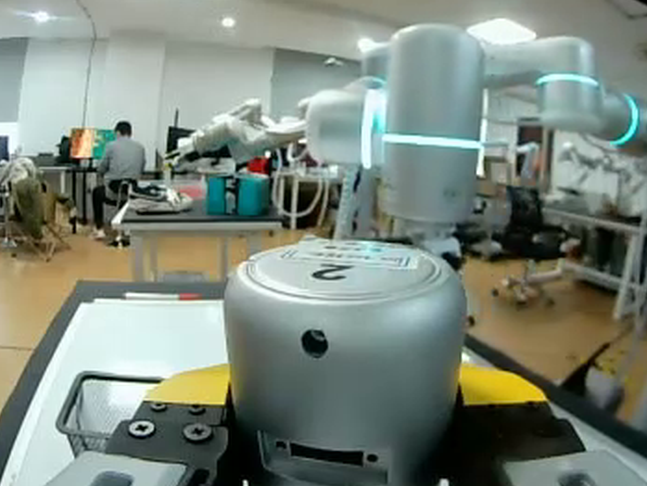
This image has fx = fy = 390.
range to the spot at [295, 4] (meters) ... 3.56
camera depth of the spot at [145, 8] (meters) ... 3.37
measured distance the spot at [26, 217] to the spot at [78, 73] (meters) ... 2.26
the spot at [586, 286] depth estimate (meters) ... 3.15
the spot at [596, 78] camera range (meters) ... 0.56
